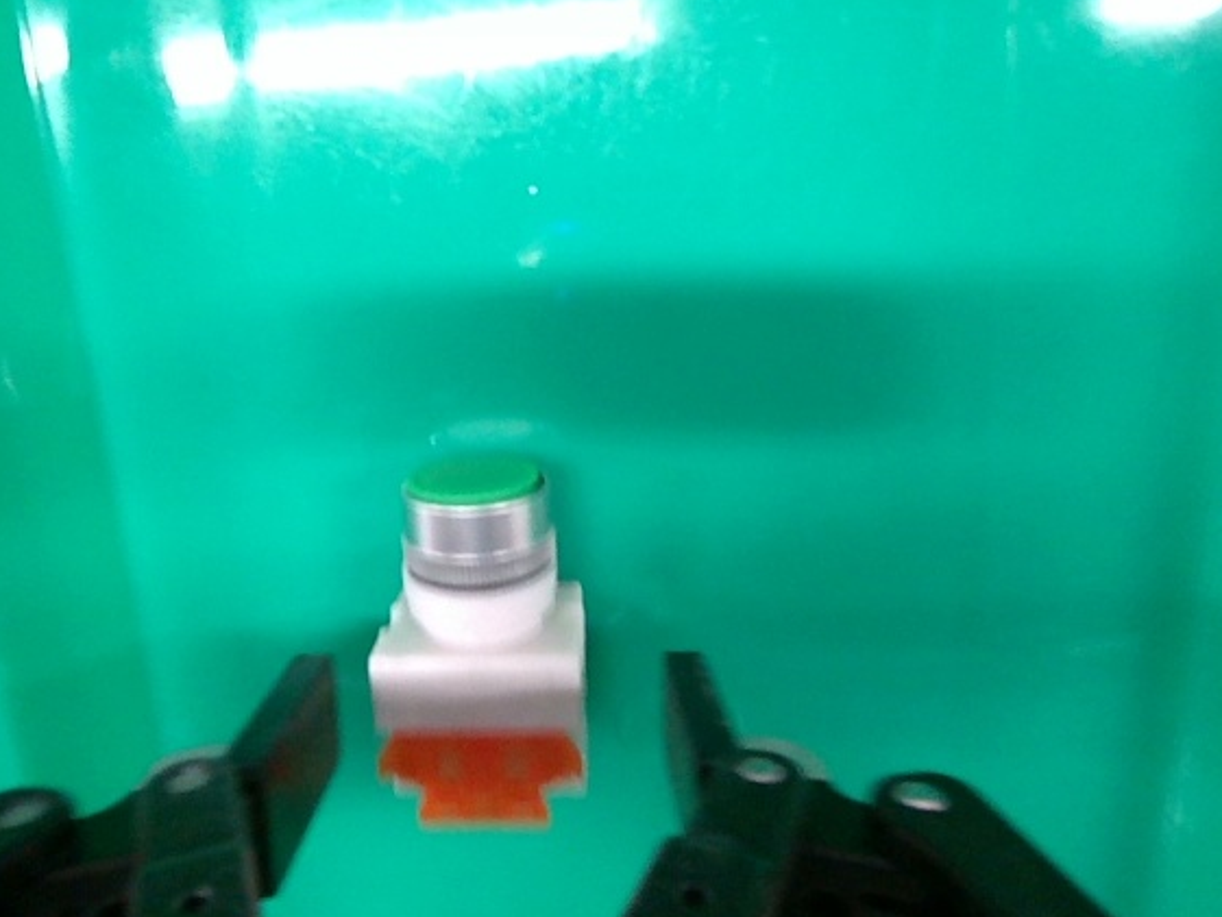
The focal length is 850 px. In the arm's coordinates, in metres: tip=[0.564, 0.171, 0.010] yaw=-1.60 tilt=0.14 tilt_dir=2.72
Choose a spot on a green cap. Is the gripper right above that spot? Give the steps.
Green cap: at (475, 480)
Where the gripper would land: (500, 729)
Gap right in the picture ≈ -0.002 m
Gap up in the picture ≈ 0.051 m
Picture right, in the arm's axes = (cos(yaw), sin(yaw)) = (cos(-1.60), sin(-1.60)) = (-0.029, -1.000)
Picture up, in the arm's axes = (-sin(yaw), cos(yaw)) = (1.000, -0.029)
Move = gap right × picture right + gap up × picture up = -0.002 × (-0.029, -1.000) + 0.051 × (1.000, -0.029) = (0.051, 0.001) m
Goal = tip + move = (0.564, 0.171) + (0.051, 0.001) = (0.615, 0.172) m
Length of the move = √(0.051² + 0.001²) = 0.051 m
Lined up (within 0.02 m)? 0.051 ≥ 0.02, so no
